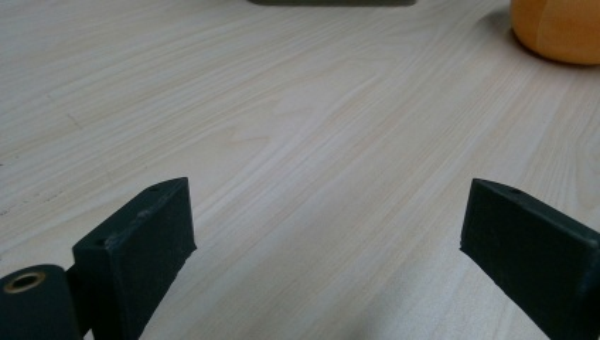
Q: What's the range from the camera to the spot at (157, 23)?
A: 10.7 inches
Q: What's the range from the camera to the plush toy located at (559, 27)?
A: 10.2 inches
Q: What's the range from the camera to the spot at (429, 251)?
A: 6.1 inches
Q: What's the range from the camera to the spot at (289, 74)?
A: 9.3 inches
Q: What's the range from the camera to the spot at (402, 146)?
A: 7.8 inches
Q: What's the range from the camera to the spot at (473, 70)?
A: 10.4 inches
